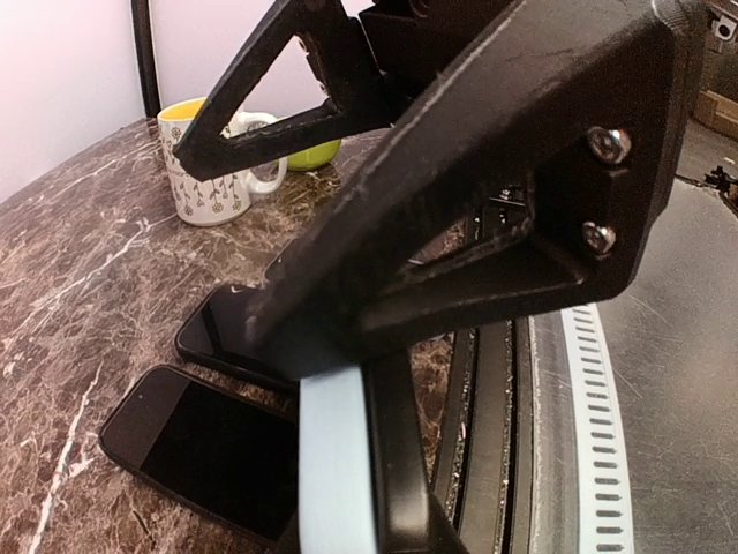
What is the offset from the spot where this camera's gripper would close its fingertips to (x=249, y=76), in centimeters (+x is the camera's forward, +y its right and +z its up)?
(2.5, -3.9, 12.1)

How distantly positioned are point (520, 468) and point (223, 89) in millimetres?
237

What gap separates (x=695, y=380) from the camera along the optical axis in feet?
0.78

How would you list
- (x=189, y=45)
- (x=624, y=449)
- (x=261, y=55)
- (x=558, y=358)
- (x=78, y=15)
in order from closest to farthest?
(x=261, y=55), (x=624, y=449), (x=558, y=358), (x=78, y=15), (x=189, y=45)

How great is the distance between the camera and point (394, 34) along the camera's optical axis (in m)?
0.11

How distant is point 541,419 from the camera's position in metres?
0.22

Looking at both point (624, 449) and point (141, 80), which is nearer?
point (624, 449)

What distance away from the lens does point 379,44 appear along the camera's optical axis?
0.406 feet

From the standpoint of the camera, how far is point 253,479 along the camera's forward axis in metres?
0.19

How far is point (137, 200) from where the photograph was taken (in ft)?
1.45

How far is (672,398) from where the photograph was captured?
226mm

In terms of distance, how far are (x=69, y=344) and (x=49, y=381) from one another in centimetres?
3.8

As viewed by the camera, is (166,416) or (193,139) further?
(166,416)

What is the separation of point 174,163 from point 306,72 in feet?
1.51

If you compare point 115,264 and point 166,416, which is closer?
point 166,416

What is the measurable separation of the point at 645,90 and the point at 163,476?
0.793 feet

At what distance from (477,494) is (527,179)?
0.18 meters

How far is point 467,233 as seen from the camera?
41.2 cm

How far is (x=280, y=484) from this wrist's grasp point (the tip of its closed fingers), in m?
0.12

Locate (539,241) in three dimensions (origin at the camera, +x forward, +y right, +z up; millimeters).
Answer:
(77, 38, 8)

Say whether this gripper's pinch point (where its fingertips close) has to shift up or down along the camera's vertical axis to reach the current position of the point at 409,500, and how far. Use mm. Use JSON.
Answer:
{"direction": "up", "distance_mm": 20}

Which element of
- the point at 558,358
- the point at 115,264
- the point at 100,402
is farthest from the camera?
the point at 115,264

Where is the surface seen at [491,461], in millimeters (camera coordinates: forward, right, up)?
(206, 77, -106)

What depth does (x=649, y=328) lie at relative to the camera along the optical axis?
28.4cm

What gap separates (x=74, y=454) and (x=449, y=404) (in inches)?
9.64

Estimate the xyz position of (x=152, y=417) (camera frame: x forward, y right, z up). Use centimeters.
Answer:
(20.7, -12.5, -8.4)

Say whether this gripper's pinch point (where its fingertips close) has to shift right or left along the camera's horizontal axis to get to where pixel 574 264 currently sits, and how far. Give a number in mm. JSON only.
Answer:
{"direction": "right", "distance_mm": 40}
